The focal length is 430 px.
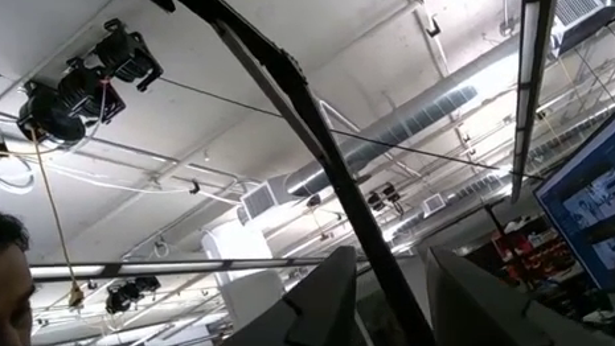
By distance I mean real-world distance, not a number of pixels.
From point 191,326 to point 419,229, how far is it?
351.4 cm

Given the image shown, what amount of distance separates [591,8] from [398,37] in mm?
1679

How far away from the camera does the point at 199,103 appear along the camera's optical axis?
3.670m

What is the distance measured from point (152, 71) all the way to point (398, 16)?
1992 mm

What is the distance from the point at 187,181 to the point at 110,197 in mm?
733

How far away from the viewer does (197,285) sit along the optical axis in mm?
6016

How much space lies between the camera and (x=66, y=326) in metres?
5.864

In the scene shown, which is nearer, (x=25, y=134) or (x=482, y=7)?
(x=25, y=134)

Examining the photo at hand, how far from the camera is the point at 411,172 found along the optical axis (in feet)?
18.593

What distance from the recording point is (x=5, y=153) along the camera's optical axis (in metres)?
3.295

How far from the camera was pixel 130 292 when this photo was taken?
577.5 centimetres

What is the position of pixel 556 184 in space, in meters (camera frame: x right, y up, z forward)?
(0.849, -0.037, 1.381)

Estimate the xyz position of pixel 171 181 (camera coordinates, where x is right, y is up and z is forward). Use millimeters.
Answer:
(-1379, -93, 4544)

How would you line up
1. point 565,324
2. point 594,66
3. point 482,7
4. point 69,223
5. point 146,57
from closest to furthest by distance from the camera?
point 565,324 < point 146,57 < point 482,7 < point 69,223 < point 594,66

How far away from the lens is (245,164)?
4796 mm

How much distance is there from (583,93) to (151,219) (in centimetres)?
556.3

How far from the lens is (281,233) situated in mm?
5956

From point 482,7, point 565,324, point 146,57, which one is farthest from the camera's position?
point 482,7

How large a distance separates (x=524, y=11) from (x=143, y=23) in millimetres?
2294

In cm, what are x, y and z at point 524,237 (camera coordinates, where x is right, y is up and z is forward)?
(283.0, -83.5, 530.1)

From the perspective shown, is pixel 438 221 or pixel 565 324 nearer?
pixel 565 324

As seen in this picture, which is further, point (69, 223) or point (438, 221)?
point (438, 221)

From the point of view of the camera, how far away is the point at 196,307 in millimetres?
6181
